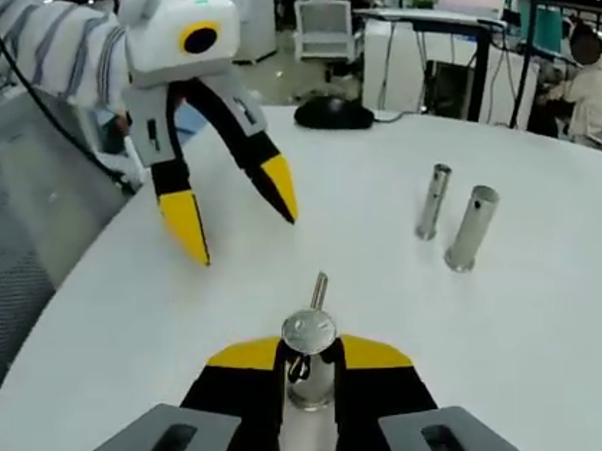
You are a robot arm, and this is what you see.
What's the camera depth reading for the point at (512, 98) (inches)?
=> 55.4 in
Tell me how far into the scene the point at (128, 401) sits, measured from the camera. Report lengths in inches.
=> 5.4 in
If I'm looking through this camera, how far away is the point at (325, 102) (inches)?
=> 16.2 in
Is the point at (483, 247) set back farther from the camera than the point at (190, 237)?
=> yes
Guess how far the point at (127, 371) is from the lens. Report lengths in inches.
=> 6.0 in
